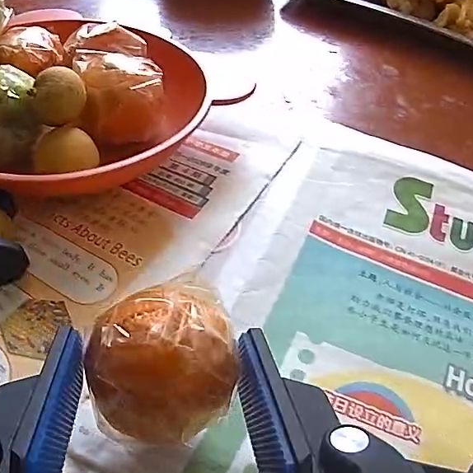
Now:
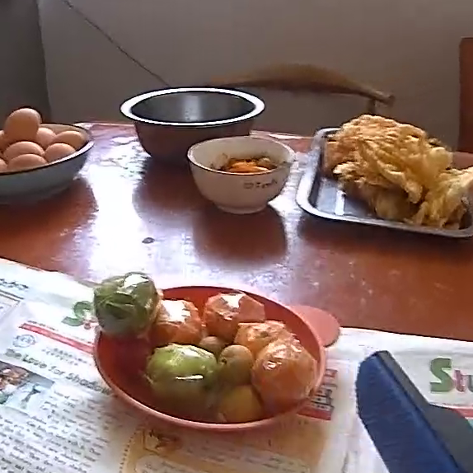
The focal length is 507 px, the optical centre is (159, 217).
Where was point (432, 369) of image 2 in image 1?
[397, 191]
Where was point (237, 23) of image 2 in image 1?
out of view
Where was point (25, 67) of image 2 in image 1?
out of view
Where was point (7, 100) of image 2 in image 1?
out of view
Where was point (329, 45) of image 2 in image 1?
out of view
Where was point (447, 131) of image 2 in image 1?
out of view
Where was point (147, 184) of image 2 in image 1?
out of view
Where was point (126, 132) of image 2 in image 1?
out of view
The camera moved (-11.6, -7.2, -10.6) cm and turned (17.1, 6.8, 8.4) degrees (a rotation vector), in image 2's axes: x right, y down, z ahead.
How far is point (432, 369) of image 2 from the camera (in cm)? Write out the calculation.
Match in image 1: (397, 191)
Lens distortion: too large to triangulate
Depth by eye ~ 31.3 cm
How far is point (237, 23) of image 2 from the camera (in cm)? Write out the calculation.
Match in image 1: out of view, so can't triangulate
Depth by eye ~ 128.7 cm
